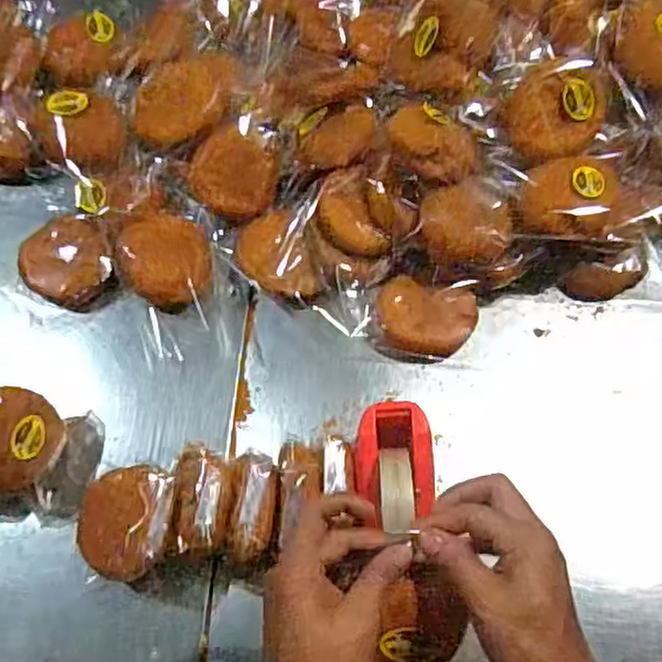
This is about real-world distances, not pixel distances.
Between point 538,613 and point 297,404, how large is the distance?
1.240 ft

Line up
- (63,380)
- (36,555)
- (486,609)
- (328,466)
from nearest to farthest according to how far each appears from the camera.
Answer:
1. (486,609)
2. (328,466)
3. (36,555)
4. (63,380)

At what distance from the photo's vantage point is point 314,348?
2.365 ft

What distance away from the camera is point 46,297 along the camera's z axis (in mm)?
759

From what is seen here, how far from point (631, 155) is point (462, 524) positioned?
50.8cm

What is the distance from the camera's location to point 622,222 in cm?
69.9

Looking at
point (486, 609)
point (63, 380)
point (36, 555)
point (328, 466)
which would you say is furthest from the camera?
point (63, 380)

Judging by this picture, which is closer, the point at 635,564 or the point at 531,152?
the point at 635,564

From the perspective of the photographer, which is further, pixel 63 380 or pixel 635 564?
pixel 63 380

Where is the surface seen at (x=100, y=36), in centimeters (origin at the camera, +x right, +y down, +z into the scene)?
(-28.0, -36.2, 88.5)

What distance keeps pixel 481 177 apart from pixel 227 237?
27.9 centimetres

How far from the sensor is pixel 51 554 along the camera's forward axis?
651mm

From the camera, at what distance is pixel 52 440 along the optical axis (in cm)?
68.3

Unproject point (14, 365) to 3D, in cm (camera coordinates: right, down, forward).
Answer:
(-32.0, 3.7, 72.7)

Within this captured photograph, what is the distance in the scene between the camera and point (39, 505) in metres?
0.671

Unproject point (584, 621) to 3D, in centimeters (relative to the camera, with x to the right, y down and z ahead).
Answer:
(24.1, 27.6, 60.6)

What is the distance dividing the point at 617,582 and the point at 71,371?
0.584 metres

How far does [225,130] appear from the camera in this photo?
75.7 centimetres

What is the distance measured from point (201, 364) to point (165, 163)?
22.9 cm

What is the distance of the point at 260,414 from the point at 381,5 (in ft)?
1.743

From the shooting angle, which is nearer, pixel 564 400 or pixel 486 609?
pixel 486 609

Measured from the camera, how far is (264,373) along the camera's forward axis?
0.717 meters

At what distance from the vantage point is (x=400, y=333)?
2.245ft
